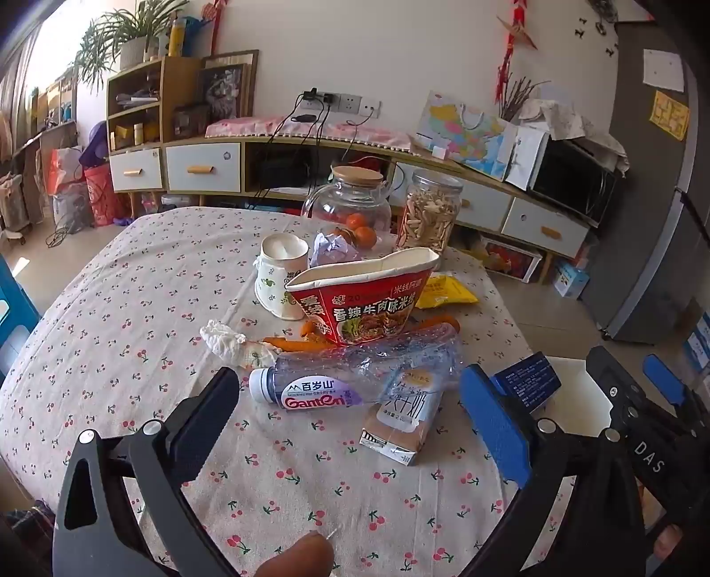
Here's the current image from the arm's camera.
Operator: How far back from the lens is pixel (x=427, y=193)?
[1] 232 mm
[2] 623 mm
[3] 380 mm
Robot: 3
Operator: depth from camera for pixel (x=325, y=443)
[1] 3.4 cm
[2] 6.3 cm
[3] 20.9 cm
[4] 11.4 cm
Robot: 3
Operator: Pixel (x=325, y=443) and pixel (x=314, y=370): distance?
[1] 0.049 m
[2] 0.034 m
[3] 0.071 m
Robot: 3
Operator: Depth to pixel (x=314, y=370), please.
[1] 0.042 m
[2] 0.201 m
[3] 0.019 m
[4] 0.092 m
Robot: 2
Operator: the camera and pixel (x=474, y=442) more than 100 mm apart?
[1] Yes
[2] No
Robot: 1
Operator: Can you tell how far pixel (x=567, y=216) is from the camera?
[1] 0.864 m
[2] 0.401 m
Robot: 1
